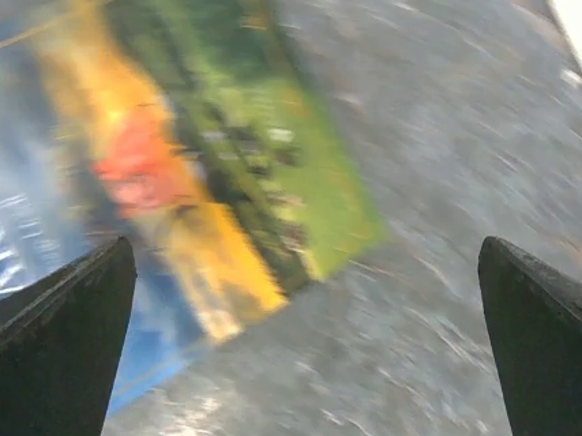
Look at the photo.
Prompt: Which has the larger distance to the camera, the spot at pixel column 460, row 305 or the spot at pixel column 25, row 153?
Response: The spot at pixel column 460, row 305

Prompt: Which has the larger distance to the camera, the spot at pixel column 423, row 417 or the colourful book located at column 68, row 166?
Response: The spot at pixel column 423, row 417

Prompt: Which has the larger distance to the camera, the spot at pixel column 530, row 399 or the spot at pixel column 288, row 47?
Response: The spot at pixel column 288, row 47

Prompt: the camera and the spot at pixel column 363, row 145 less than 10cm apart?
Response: No

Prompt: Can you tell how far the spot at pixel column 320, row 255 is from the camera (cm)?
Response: 25.4cm

